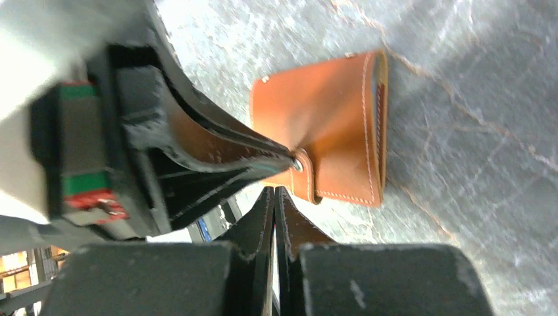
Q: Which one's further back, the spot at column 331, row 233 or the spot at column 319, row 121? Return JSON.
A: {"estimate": "spot at column 331, row 233"}
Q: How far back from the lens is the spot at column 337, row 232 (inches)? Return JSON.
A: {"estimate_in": 7.3}
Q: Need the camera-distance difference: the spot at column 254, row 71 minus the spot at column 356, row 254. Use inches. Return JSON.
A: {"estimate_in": 7.7}
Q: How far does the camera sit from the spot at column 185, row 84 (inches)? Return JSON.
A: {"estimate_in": 4.2}
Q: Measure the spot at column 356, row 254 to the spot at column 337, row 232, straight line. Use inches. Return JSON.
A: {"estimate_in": 6.2}
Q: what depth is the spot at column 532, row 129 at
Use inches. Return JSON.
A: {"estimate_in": 4.0}
